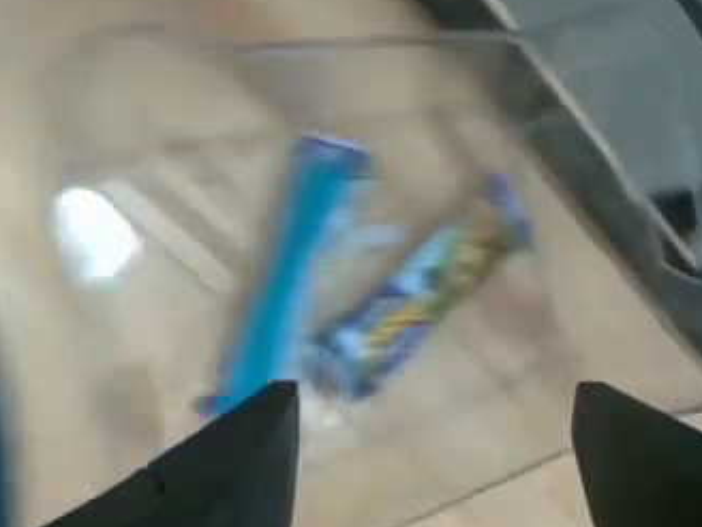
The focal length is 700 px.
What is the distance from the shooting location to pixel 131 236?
28.6 centimetres

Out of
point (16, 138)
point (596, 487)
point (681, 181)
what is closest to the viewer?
point (596, 487)

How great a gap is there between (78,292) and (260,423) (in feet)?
0.685

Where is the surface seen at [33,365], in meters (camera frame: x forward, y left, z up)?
(0.264, 0.120, -0.039)

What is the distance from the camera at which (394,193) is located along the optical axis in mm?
343

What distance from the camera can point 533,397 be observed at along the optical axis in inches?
14.41

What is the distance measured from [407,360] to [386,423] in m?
0.031

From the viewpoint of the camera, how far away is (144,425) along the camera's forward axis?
0.914ft

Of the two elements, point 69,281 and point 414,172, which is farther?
point 414,172

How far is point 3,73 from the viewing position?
273 millimetres

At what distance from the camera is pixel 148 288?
0.287 metres

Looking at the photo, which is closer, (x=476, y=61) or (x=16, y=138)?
(x=16, y=138)

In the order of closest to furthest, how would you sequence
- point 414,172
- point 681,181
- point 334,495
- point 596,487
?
point 596,487 → point 334,495 → point 414,172 → point 681,181

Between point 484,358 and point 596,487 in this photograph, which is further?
point 484,358

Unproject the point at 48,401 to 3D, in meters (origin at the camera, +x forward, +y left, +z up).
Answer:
(0.265, 0.115, -0.053)

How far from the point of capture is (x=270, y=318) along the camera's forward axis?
30.7 cm

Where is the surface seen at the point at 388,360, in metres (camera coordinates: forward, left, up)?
(0.320, -0.017, -0.045)

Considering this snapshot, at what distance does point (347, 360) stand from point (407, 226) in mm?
76

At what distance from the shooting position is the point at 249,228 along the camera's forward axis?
0.309 metres

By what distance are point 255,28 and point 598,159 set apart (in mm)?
202

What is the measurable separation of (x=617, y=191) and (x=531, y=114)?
69 millimetres

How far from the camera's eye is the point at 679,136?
0.421m
